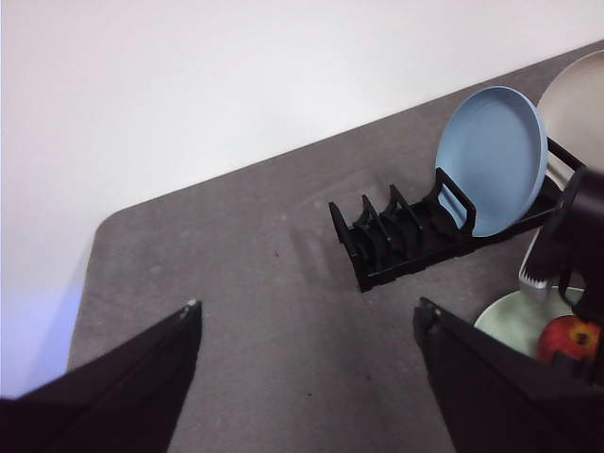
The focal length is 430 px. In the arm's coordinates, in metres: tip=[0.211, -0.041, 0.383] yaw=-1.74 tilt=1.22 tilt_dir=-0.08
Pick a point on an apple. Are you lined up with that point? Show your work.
Apple: at (566, 338)
Going straight down, the gripper lands: below the image
Offset right in the image ≈ 0.193 m
Offset up in the image ≈ 0.177 m
Image right, in the arm's axes = (cos(yaw), sin(yaw)) = (cos(-1.74), sin(-1.74)) = (-0.168, -0.986)
Image up, in the arm's axes = (-sin(yaw), cos(yaw)) = (0.986, -0.168)
Move = offset right × image right + offset up × image up = 0.193 × (-0.168, -0.986) + 0.177 × (0.986, -0.168) = (0.142, -0.220) m
Goal = tip + move = (0.211, -0.041) + (0.142, -0.220) = (0.353, -0.261) m
Length of the move = √(0.142² + (-0.220)²) = 0.262 m
Lined up (within 0.02 m)? 0.262 ≥ 0.02, so no
